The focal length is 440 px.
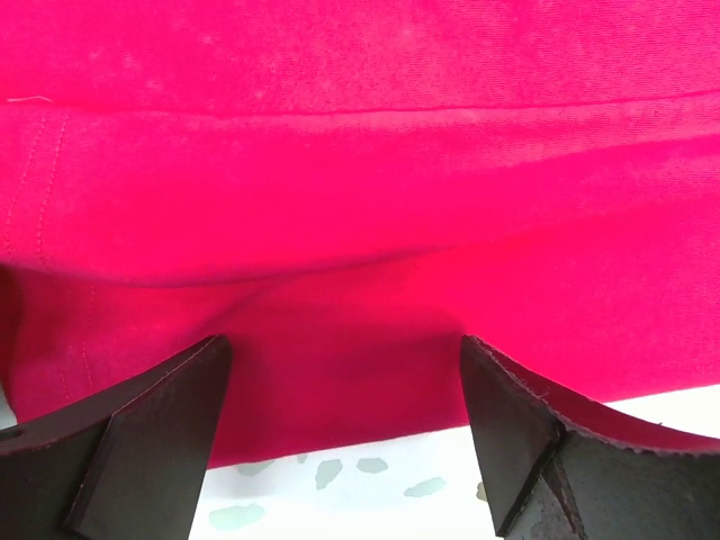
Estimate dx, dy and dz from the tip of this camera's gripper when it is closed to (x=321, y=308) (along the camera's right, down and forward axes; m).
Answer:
(-0.008, -0.012, 0.001)

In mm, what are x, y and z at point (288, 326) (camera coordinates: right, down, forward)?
(-27, 18, 150)

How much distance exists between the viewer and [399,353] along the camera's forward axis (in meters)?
0.155

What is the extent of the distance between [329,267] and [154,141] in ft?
0.214

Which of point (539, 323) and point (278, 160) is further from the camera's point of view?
point (539, 323)

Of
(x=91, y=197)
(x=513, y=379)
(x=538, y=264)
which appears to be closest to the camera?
(x=513, y=379)

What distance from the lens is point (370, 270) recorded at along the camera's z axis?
0.148 metres

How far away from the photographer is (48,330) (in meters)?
0.141

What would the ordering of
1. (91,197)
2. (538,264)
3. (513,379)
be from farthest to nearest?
(538,264) → (91,197) → (513,379)

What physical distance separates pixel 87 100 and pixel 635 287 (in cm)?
19.1

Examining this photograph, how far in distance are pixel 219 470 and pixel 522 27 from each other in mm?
185

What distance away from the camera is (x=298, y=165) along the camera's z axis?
0.135m

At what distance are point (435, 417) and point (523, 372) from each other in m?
0.064

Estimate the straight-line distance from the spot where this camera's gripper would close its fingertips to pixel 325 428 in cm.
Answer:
3.4

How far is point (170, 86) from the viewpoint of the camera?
0.434 ft

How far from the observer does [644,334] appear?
0.160 meters

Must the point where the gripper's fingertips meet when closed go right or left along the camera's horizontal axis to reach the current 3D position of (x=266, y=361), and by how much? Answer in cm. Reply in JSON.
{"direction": "left", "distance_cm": 2.7}

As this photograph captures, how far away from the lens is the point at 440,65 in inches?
5.43

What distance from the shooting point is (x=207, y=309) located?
0.478ft

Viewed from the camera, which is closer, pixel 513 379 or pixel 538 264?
pixel 513 379

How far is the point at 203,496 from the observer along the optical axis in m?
0.163

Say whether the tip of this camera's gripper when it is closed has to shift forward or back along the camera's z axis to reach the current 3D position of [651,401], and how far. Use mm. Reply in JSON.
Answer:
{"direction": "forward", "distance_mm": 22}

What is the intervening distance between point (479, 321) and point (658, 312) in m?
0.067

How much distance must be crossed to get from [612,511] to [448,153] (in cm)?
10.6

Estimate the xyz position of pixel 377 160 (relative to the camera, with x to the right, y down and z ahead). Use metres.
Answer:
(0.003, -0.035, 0.136)

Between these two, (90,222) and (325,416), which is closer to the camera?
(90,222)

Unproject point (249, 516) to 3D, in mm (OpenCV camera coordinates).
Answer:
(-45, 93, 167)
